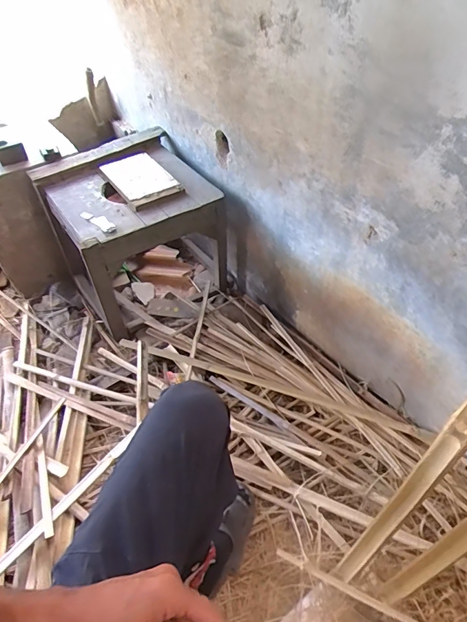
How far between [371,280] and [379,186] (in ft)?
0.70

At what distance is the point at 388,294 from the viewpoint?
2.821 feet

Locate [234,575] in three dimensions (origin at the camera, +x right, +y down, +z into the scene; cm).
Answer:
(0.2, 56.1, 84.5)

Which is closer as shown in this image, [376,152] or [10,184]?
[376,152]

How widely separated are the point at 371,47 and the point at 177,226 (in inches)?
23.06

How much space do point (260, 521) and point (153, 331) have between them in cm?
59.9

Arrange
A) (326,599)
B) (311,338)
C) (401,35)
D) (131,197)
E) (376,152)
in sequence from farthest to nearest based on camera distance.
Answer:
(311,338) → (131,197) → (326,599) → (376,152) → (401,35)

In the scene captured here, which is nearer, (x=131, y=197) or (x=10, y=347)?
(x=131, y=197)

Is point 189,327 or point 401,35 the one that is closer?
point 401,35

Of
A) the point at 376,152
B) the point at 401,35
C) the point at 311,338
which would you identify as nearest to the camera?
the point at 401,35

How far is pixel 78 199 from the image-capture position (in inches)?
43.07

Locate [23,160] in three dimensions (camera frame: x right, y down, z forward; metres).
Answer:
(-0.576, -0.413, 1.096)

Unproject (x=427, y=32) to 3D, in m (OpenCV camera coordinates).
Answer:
(0.277, -0.398, 0.570)

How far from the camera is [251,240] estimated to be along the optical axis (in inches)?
48.46

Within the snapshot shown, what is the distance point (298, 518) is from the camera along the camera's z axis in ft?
2.96

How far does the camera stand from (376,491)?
0.89 m

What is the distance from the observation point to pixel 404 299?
2.714 ft

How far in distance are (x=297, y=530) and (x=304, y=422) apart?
25.2 cm

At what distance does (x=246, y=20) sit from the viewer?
2.564 feet

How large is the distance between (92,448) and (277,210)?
76.8 cm

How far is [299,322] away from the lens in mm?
1198

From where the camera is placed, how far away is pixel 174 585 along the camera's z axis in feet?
1.11

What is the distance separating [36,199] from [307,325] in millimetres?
847
